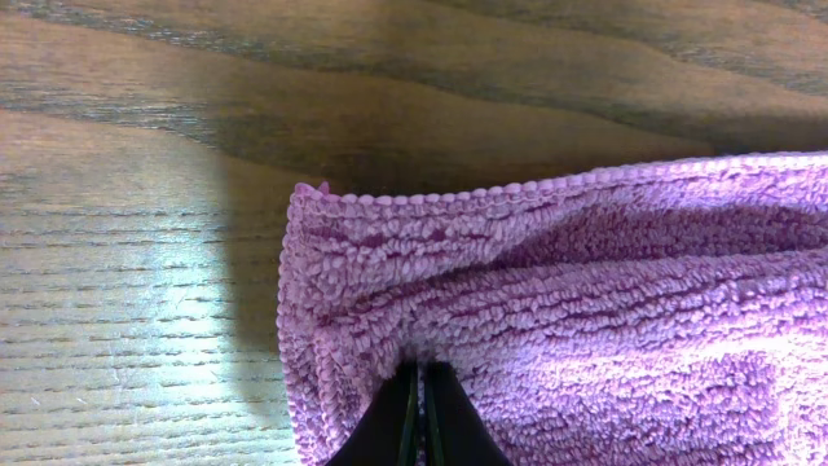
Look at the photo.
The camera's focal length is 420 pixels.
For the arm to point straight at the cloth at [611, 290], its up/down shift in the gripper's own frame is 0.02 metres up.
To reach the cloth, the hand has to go right.
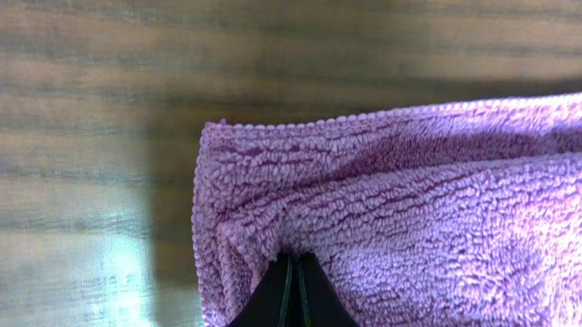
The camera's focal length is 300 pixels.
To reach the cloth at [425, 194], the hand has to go right.
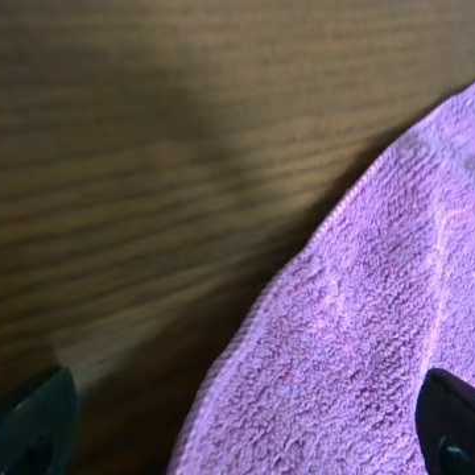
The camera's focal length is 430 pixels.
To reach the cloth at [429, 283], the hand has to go right.
